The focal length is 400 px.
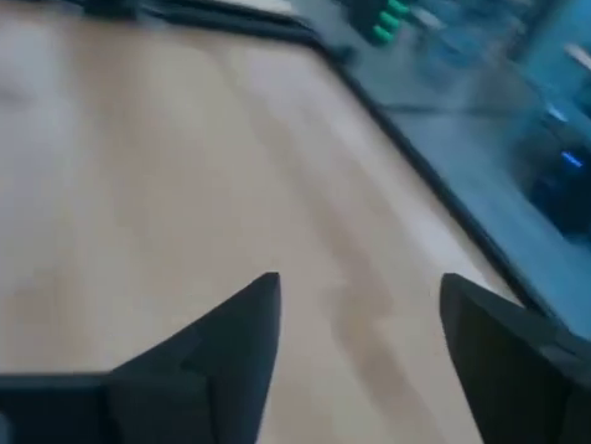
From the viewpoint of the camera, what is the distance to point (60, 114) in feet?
1.390

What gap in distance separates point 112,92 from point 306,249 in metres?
0.287

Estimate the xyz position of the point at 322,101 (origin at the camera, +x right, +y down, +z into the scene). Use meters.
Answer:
(0.045, -0.193, 0.640)

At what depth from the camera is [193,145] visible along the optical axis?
0.467 m

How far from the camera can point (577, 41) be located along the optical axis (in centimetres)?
268.1

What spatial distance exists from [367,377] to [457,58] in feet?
12.232

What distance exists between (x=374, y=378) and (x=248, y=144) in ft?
1.011

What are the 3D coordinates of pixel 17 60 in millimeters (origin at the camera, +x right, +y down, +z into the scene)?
(-294, -172, 452)

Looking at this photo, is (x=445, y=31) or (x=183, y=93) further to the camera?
(x=445, y=31)

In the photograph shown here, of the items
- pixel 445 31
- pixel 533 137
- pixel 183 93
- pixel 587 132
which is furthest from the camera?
pixel 445 31

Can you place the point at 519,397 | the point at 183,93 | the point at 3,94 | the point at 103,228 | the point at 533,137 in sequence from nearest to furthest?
the point at 519,397
the point at 103,228
the point at 3,94
the point at 183,93
the point at 533,137

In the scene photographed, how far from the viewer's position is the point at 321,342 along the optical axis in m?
0.362

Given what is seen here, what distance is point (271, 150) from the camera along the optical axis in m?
0.512

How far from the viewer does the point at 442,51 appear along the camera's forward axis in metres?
3.491

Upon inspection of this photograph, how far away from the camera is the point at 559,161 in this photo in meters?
2.702

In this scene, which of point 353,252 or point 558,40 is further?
point 558,40

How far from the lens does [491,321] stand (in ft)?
0.257

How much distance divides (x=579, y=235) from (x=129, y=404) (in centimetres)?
333.6

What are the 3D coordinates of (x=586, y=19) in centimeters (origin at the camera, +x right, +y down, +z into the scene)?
(205.0, -142.9, 262.4)

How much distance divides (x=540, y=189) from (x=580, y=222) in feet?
1.158

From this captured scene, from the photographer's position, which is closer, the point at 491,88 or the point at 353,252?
the point at 353,252

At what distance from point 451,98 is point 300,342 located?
11.348 feet

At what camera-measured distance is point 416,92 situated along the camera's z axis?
10.305 ft
